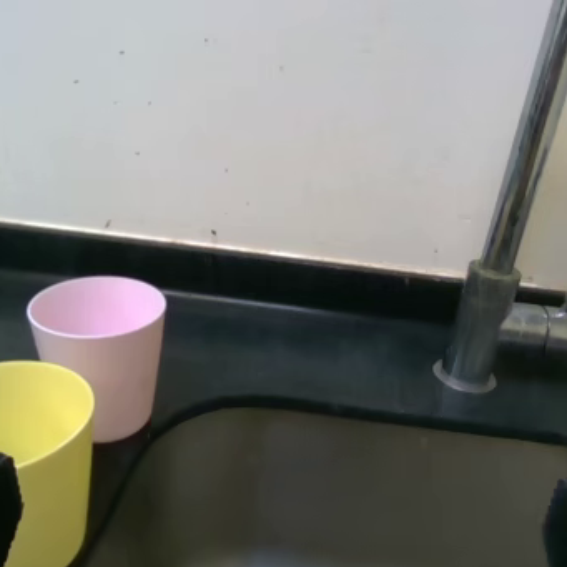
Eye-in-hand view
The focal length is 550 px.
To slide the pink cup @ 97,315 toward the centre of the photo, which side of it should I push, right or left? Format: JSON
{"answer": "left"}

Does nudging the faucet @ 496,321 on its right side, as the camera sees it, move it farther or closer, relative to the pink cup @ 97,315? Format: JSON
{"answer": "closer"}

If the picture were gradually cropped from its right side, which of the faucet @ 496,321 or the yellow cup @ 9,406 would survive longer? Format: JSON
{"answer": "the yellow cup"}

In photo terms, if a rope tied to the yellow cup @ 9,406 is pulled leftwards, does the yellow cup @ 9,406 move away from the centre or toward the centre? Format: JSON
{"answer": "away from the centre"}

